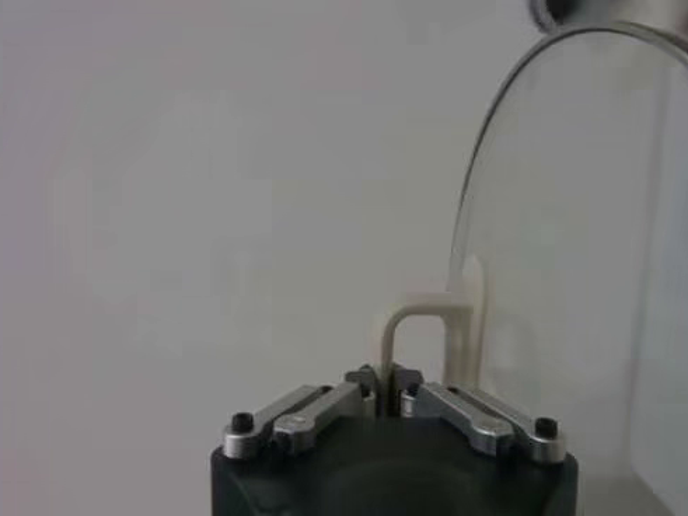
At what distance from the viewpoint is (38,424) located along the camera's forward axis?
71.1 cm

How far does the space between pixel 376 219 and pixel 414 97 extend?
15.9cm

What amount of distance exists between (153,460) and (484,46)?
0.728 meters

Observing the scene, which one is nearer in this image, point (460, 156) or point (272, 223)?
point (460, 156)

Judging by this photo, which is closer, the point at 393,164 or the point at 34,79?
the point at 393,164

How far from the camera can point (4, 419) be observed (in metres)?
0.718

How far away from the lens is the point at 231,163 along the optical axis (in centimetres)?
62.0

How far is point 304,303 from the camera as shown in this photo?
62.6cm

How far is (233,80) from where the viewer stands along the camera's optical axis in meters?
0.607

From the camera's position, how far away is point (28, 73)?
0.648m

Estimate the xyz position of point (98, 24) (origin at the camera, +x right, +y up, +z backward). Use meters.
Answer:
(-0.326, 0.310, -0.624)

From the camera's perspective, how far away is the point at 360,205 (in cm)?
59.8

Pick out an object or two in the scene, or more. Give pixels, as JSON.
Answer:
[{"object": "cover", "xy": [642, 268]}]

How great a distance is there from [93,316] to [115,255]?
9.7cm

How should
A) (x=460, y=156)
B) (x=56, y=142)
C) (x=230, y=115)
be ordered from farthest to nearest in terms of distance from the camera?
1. (x=56, y=142)
2. (x=230, y=115)
3. (x=460, y=156)

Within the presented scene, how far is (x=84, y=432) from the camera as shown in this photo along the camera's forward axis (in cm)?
70.1

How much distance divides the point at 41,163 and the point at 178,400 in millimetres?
386

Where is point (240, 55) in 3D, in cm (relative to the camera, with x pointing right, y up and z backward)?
(-13.4, 26.2, -60.2)
